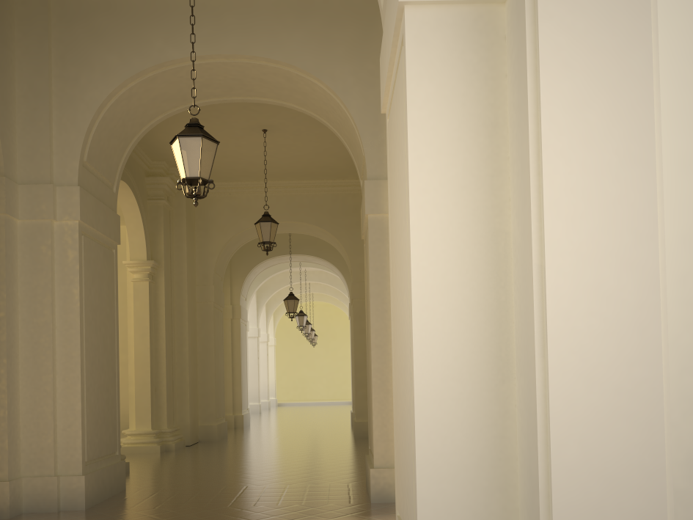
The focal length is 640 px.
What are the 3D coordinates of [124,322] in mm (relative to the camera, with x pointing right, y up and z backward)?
(-7246, -2023, -20874)

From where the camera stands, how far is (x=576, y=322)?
3077mm

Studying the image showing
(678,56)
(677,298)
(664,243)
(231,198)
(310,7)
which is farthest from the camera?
(231,198)

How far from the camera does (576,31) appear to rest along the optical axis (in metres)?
3.34

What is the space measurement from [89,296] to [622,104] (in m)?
6.96

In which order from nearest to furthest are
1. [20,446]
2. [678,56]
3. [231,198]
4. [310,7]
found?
[678,56], [20,446], [310,7], [231,198]

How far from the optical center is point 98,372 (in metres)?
8.40

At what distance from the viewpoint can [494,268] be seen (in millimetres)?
3524

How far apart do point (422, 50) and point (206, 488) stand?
7.17 meters

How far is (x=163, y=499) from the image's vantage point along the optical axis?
8.08m

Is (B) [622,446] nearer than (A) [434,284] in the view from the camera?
Yes

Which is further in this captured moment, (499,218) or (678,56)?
(678,56)

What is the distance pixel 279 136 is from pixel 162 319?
4.84 m

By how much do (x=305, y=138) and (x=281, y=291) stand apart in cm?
2058

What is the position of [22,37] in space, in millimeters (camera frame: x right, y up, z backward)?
(-3995, 2695, -8457)

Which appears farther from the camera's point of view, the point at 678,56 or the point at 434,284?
the point at 678,56

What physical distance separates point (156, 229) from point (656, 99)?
13.1 metres

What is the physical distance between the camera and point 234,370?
20624mm

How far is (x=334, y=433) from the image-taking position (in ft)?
56.9

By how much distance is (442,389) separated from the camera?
3402 millimetres

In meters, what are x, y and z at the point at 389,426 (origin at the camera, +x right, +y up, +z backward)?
(0.53, -2.04, -7.73)

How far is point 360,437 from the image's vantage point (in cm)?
1588

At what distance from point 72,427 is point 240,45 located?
5195 millimetres
